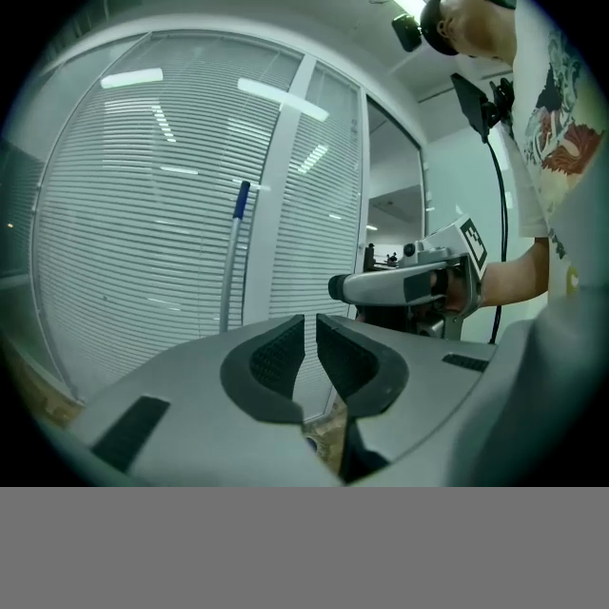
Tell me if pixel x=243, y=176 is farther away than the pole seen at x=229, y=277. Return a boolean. True
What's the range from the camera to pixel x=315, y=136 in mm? About 608 millimeters.
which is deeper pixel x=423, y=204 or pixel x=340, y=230 The farther one is pixel x=423, y=204.
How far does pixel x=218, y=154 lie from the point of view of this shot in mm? It's 425 millimeters away.
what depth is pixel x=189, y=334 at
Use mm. It's about 380 millimeters away.
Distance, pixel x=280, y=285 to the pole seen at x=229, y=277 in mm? About 205 millimeters.
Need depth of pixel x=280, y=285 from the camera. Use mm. It's about 544 millimeters away.
